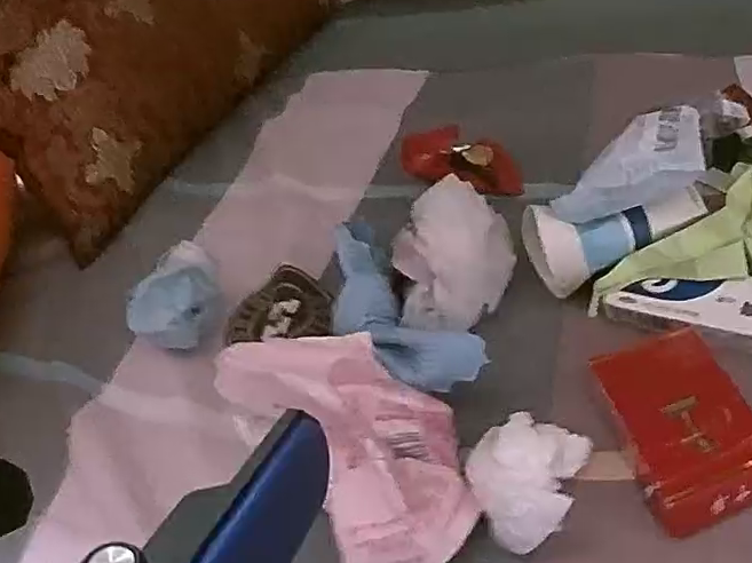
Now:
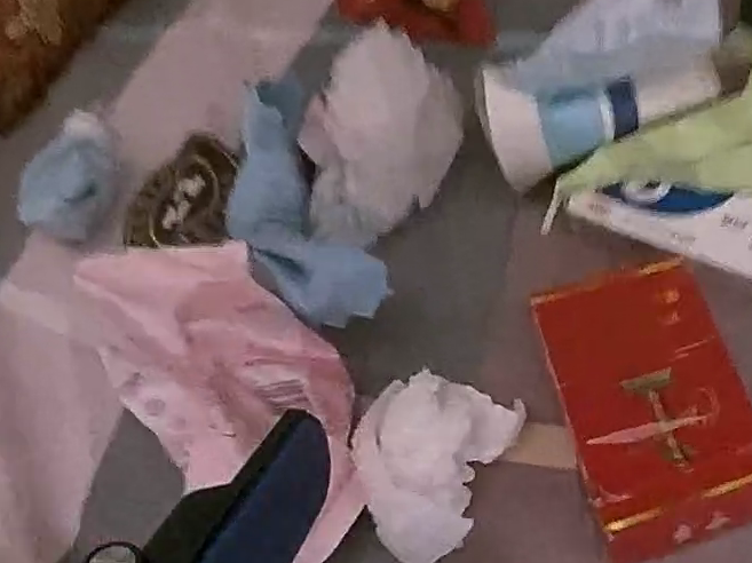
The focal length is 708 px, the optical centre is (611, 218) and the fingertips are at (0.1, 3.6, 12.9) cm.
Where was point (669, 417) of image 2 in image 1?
[698, 429]
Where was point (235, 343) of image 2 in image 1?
[371, 402]
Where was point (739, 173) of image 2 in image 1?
[726, 266]
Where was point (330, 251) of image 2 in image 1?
[435, 335]
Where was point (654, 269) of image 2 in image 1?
[673, 334]
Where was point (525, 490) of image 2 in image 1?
[598, 496]
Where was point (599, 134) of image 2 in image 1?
[624, 246]
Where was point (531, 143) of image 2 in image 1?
[573, 257]
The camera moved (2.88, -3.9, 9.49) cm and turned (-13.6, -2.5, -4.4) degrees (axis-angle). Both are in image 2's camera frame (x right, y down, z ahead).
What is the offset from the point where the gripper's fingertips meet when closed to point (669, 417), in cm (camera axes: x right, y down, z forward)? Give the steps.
In image 1: (698, 429)
Lens distortion: small
Corrected for the turn = (698, 429) rotated by (13.6, 2.5, 4.4) degrees = (716, 263)
Shift in y = 263 - 417 = -154 px
Pixels from centre = 263 - 218 = 45 px
Depth = (focal length * move down - pixels from centre * move ahead) / shift = (708 * (-3.9) - 45 * 9.49) / (-154) = (-2761.2 - 427.05) / (-154) = -3188.25 / (-154) = 20.7 cm
Right of the camera ~ 1.7 cm
Down from the camera ~ 6.0 cm
Offset = (right, down, depth) - fingertips = (1.7, 6.0, 20.7) - (0.1, 3.6, 12.9) = (1.6, 2.4, 7.8) cm
Would the fingertips close on that exact spot? no
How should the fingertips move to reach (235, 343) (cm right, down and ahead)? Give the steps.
In image 1: (371, 402)
Lens distortion: too large to triangulate
Depth by eye ~ 19.9 cm
Right of the camera ~ -11.9 cm
Down from the camera ~ 4.0 cm
Offset = (right, down, depth) - fingertips = (-11.9, 4.0, 19.9) - (0.1, 3.6, 12.9) = (-12.0, 0.4, 7.0) cm
Would the fingertips close on that exact spot? no
